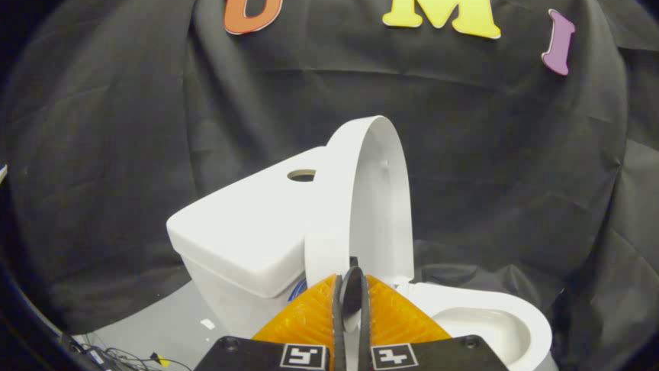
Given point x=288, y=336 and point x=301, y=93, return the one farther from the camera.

point x=301, y=93

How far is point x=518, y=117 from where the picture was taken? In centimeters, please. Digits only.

65.4

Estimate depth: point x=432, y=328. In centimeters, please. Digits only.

8.3

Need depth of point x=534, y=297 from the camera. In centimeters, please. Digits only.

78.4

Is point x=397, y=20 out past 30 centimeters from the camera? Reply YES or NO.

YES.

